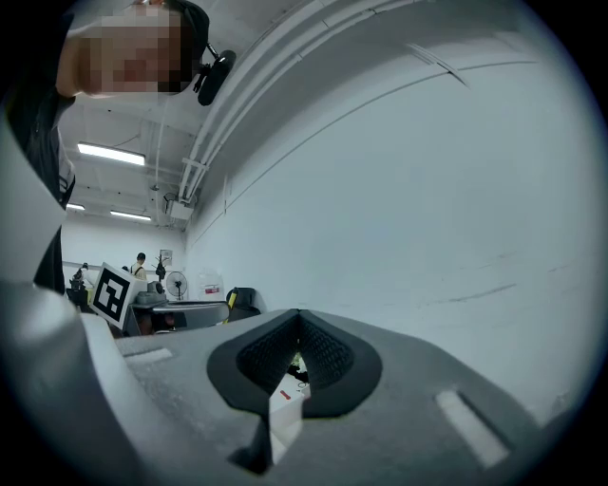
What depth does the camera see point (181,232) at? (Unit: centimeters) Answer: 467.4 centimeters.
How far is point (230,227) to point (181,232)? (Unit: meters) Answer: 4.864 meters.
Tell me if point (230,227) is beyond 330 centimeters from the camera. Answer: No.
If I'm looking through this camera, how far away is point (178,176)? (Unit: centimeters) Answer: 245.4 centimeters.
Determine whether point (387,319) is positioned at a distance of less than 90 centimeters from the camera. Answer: Yes.
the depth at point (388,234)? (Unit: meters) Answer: 0.554 meters.
